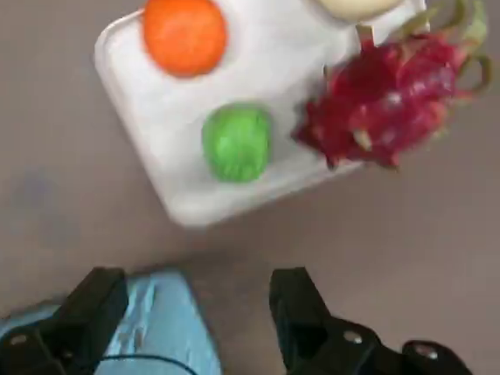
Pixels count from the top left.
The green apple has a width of 6.5 cm.
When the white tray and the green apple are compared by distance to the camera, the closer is the green apple.
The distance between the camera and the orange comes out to 25.8 cm.
